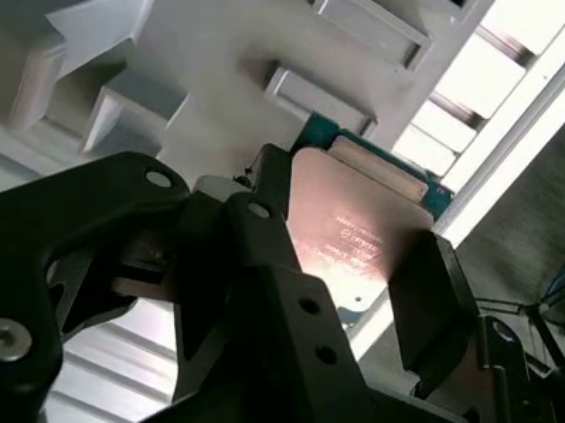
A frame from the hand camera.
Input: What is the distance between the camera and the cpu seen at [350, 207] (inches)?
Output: Estimated at 5.8 inches.
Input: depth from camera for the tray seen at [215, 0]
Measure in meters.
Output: That's 0.276 meters.
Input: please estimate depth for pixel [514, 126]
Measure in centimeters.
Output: Close to 30.2 centimeters.
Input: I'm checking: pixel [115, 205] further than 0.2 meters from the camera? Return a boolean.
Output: False
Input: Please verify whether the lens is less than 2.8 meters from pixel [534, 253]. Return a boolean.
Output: True
